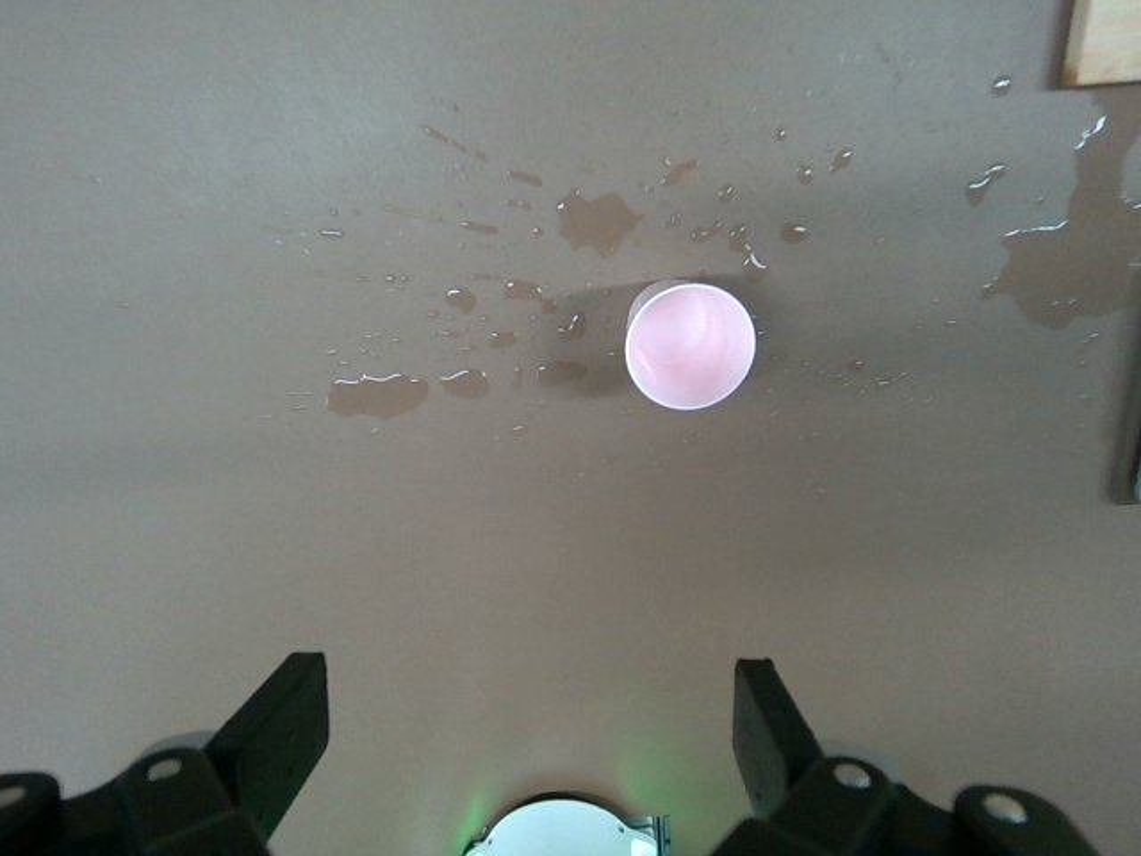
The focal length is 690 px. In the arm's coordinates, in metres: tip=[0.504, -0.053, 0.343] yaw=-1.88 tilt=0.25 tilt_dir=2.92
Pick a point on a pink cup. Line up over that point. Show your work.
Pink cup: pixel (690, 337)
Going straight down, the gripper lands at: (549, 359)
Gap right in the picture ≈ 0.096 m
Gap up in the picture ≈ 0.020 m
Picture right, in the arm's axes = (cos(yaw), sin(yaw)) = (cos(-1.88), sin(-1.88)) = (-0.304, -0.953)
Picture up, in the arm's axes = (-sin(yaw), cos(yaw)) = (0.953, -0.304)
Move = gap right * picture right + gap up * picture up = 0.096 * (-0.304, -0.953) + 0.020 * (0.953, -0.304) = (-0.010, -0.098) m
Target = tip + move = (0.504, -0.053) + (-0.010, -0.098) = (0.494, -0.151) m
Length of the move = sqrt((-0.010)^2 + (-0.098)^2) = 0.099 m
Lined up to begin with (within 0.02 m)? 0.099 >= 0.02, so no
